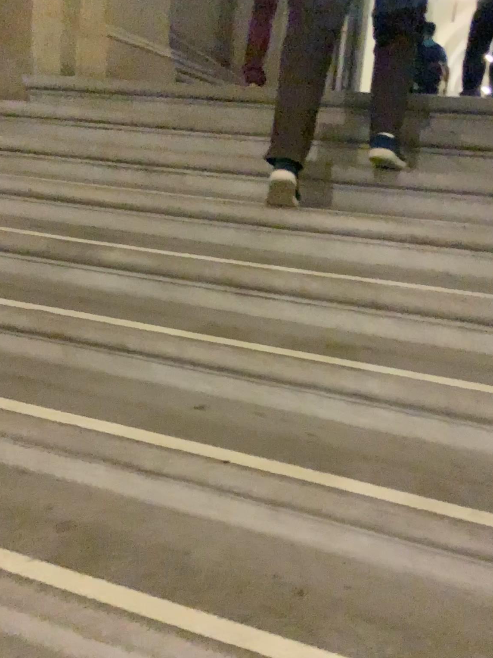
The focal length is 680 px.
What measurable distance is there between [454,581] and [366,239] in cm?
114

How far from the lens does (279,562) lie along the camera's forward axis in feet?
4.43

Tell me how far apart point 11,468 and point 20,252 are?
91 centimetres

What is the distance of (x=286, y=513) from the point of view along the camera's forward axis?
4.66 ft

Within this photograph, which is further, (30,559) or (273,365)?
(273,365)

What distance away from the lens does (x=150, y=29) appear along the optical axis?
409 cm

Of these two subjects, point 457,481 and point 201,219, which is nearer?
point 457,481

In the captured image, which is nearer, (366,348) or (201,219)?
(366,348)

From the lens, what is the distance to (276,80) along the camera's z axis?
2109mm

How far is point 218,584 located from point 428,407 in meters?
0.65

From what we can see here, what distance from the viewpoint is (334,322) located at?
189 centimetres

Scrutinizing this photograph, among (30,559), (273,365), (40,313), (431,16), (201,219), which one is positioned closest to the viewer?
(30,559)

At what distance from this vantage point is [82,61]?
357 centimetres

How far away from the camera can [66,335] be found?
1920 millimetres

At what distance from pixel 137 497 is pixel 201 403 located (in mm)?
280

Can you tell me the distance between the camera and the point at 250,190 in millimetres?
2457

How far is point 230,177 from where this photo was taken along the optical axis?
8.35 feet

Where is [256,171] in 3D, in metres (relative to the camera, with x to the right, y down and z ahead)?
(0.04, -0.60, 2.57)

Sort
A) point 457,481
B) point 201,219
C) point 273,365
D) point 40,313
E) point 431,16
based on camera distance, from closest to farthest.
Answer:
point 457,481, point 273,365, point 40,313, point 201,219, point 431,16

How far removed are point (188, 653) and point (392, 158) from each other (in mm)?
1744

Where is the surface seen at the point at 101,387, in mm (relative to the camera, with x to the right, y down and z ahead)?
(-373, 151, 1763)

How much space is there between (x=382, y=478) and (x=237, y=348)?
490mm

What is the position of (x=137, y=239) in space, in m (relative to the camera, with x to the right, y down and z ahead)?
(-0.36, -0.30, 2.27)
